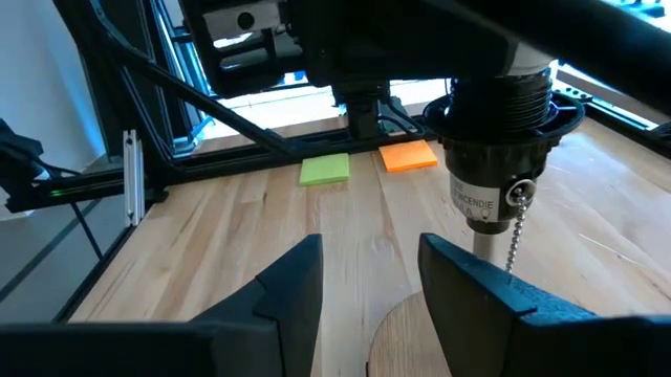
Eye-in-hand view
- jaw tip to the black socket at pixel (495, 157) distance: 8.4 centimeters
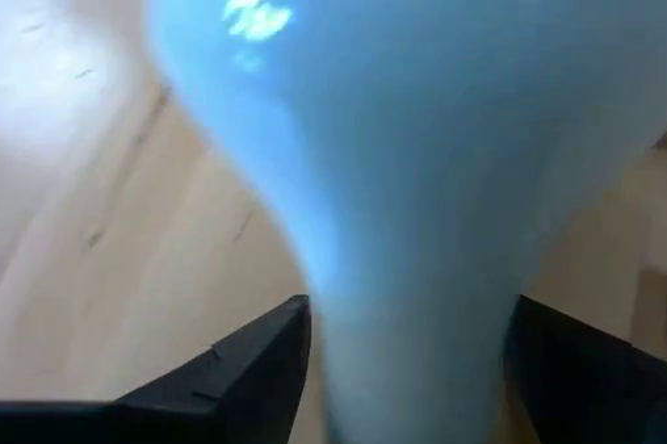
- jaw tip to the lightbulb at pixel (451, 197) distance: 3.4 centimeters
